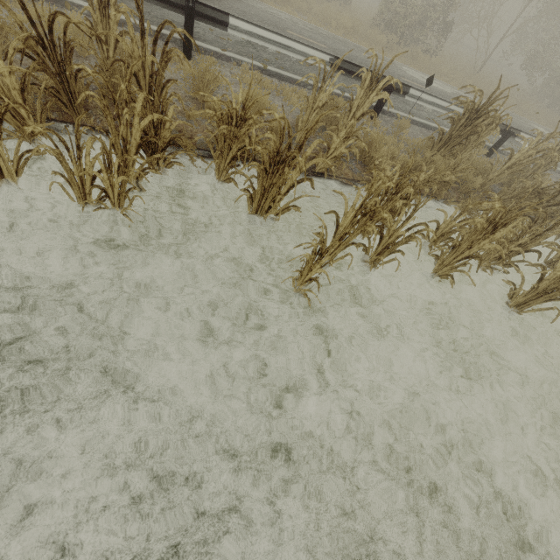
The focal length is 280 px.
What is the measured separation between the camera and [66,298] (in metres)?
2.94

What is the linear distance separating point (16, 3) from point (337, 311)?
7.65 metres

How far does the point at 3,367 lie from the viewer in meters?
2.43

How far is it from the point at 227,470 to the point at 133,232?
300 centimetres

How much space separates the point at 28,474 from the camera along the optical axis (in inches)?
83.5

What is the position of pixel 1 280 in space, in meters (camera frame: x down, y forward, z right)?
(0.00, 2.82, -2.80)

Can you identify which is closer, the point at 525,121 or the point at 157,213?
the point at 157,213

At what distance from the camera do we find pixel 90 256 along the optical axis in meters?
3.29

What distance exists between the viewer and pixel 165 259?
3.63 meters

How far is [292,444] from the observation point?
2.89 meters

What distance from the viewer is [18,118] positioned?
3.24 meters

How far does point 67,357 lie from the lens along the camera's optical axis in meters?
2.64

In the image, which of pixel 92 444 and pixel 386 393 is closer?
pixel 92 444

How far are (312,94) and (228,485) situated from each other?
221 inches

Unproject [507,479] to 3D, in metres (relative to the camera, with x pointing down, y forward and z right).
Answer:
(2.50, 3.51, 2.85)

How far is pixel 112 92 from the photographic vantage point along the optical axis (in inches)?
116

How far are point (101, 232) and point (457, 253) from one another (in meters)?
5.23

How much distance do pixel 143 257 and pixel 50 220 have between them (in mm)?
1151

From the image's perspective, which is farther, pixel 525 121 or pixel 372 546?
pixel 525 121

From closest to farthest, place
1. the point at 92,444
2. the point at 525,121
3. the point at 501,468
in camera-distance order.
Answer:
the point at 92,444, the point at 501,468, the point at 525,121

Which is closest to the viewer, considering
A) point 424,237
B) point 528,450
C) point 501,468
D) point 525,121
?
point 501,468

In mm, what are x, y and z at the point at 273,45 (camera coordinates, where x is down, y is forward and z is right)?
(-5358, 6410, -150)

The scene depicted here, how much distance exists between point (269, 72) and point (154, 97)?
4.41 m
